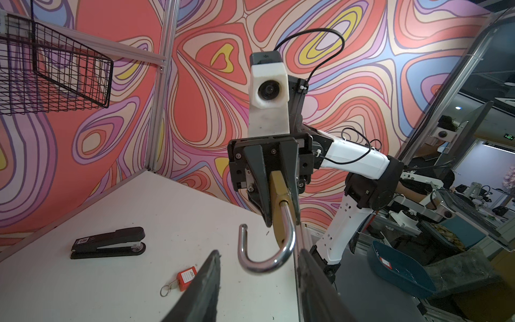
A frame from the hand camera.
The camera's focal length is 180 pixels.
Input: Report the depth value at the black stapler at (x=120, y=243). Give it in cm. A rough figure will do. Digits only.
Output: 47
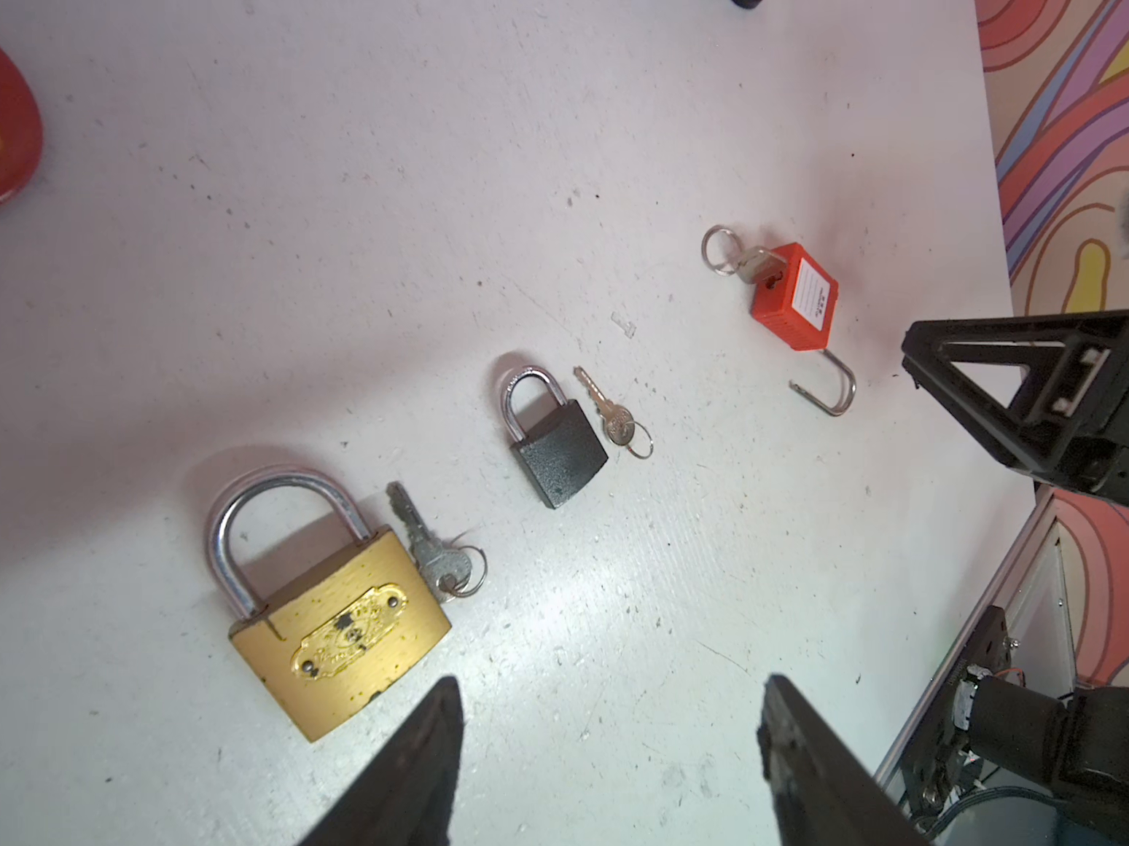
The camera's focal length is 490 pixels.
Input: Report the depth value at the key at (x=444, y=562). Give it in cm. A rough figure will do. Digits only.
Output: 18
